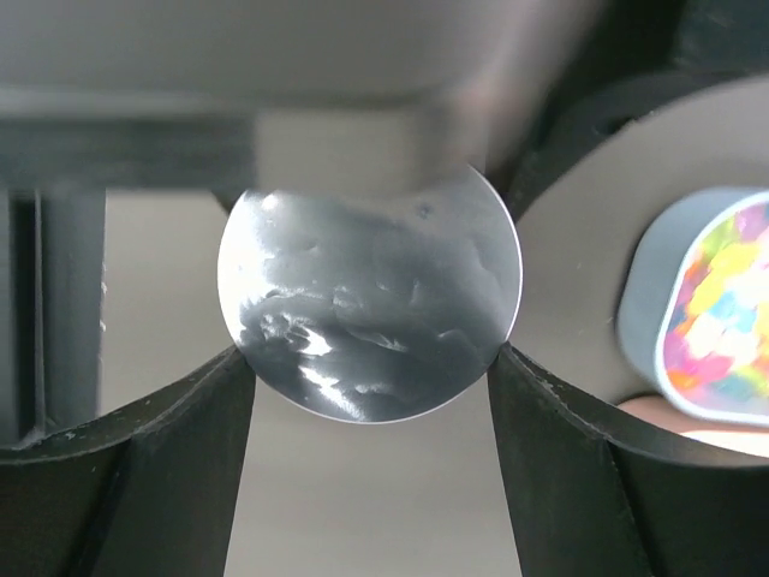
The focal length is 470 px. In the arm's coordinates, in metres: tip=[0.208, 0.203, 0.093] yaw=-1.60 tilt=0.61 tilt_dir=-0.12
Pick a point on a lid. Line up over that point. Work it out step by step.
Lid: at (371, 307)
Spot straight below the gripper: (372, 356)
Offset right in the picture ≈ -0.001 m
Offset up in the picture ≈ 0.021 m
Picture right, in the arm's axes = (cos(yaw), sin(yaw)) = (cos(-1.60), sin(-1.60)) = (-0.029, -1.000)
Picture up, in the arm's axes = (-sin(yaw), cos(yaw)) = (1.000, -0.029)
Move = offset right × picture right + offset up × picture up = -0.001 × (-0.029, -1.000) + 0.021 × (1.000, -0.029) = (0.021, 0.000) m
Goal = tip + move = (0.208, 0.203) + (0.021, 0.000) = (0.229, 0.203) m
Length of the move = √(0.021² + 0.000²) = 0.021 m
Lined up to begin with (within 0.02 m)? 0.021 ≥ 0.02, so no
